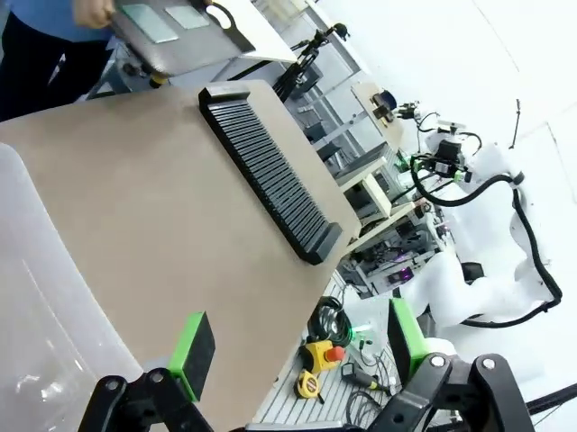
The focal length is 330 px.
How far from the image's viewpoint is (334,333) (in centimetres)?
91.8

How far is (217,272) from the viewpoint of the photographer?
0.55 m

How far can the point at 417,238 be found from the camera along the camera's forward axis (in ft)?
9.87

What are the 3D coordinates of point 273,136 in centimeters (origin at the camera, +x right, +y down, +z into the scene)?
(-4.3, -24.2, 91.4)

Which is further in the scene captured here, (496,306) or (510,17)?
(510,17)

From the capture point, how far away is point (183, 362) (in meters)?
0.11

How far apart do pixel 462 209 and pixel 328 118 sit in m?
2.15

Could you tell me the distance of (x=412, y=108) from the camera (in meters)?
2.47

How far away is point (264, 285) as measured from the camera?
2.053ft

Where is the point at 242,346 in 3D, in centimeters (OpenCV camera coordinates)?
(-7.8, 20.9, 51.6)

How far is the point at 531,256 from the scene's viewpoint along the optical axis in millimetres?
695

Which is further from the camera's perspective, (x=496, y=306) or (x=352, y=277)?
(x=352, y=277)

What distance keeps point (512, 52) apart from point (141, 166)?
4.34m

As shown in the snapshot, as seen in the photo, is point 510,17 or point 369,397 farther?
point 510,17

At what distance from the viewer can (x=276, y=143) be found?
90.4 centimetres

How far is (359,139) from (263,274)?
359.2 centimetres

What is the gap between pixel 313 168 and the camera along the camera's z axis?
3.314 ft

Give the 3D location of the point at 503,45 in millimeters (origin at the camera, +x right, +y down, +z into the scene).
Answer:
(2624, -2145, 2956)

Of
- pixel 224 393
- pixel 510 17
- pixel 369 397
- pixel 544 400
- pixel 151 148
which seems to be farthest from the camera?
pixel 510 17

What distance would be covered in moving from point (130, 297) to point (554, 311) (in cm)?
390.0

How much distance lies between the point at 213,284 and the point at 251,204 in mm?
228

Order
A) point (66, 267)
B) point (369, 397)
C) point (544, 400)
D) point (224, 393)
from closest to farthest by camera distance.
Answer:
point (66, 267)
point (224, 393)
point (544, 400)
point (369, 397)

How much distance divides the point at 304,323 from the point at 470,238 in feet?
7.34
